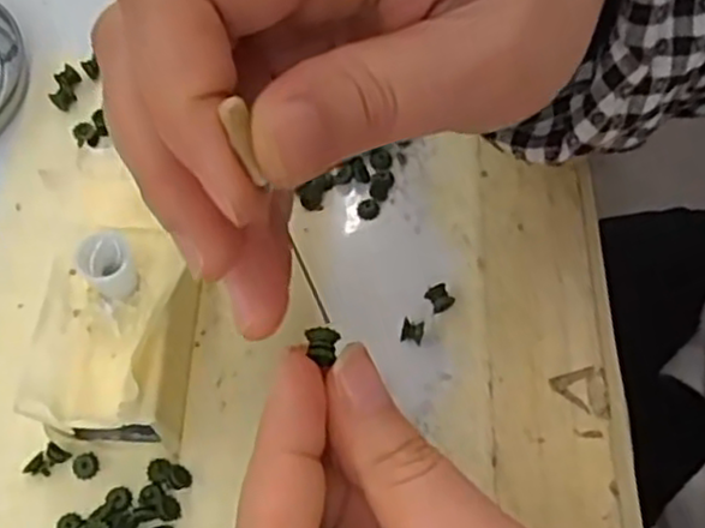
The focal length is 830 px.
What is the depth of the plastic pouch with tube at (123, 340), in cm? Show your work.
Opposite edges: (109, 230), (109, 443)
Physical size ≈ 5.8 cm
Apparent size = 443 − 230 = 213 px
Depth = focal length × physical size / apparent size = 830 × 5.8 / 213 = 22.6 cm
